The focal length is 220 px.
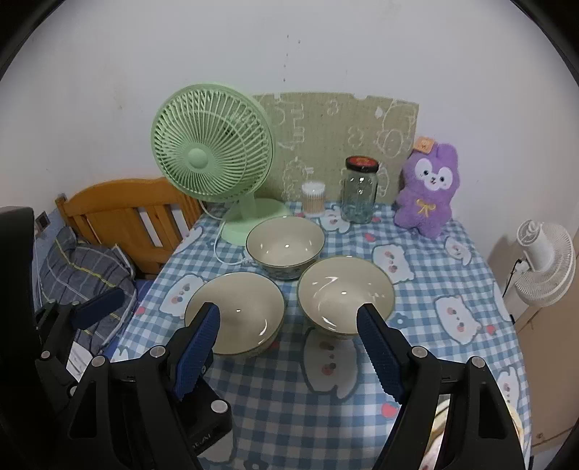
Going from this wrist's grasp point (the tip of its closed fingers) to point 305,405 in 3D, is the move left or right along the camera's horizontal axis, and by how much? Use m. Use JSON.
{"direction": "right", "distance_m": 0.021}

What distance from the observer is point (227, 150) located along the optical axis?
28.7 centimetres

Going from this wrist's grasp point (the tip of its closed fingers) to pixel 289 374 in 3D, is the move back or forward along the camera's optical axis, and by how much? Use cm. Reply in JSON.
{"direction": "forward", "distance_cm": 12.8}

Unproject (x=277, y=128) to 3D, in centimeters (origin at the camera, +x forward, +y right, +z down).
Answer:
(46.3, -2.4, -27.7)

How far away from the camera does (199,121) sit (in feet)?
0.840

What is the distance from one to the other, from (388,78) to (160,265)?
3.287 feet

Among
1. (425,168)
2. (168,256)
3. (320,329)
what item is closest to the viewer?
(320,329)

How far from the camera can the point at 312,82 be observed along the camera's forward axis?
1.240 ft

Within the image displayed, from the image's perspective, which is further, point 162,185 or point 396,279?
point 162,185

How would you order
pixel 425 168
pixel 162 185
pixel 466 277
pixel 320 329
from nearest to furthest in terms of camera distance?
pixel 320 329
pixel 466 277
pixel 425 168
pixel 162 185

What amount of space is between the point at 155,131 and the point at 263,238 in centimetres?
27.0

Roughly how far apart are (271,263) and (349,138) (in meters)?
0.334

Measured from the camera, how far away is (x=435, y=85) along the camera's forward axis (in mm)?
312

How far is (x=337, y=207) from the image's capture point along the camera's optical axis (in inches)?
21.45

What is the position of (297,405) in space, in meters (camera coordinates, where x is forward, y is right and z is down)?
(0.223, 0.012, 0.192)

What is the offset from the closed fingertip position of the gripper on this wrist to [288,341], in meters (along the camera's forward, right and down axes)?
(0.164, 0.000, 0.092)

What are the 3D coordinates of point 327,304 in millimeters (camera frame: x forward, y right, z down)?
(307, 56, 80)

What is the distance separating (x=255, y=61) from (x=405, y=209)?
470 mm

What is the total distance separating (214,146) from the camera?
0.282 metres

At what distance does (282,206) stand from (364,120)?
28.3 cm

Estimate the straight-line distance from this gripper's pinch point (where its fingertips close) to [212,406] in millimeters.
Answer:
73

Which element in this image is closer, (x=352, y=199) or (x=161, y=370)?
(x=161, y=370)

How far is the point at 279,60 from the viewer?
34.9cm

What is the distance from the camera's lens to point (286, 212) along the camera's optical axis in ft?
1.674

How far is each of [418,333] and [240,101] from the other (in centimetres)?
42.0

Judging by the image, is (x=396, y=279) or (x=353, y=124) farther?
(x=353, y=124)

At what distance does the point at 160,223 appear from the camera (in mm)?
669
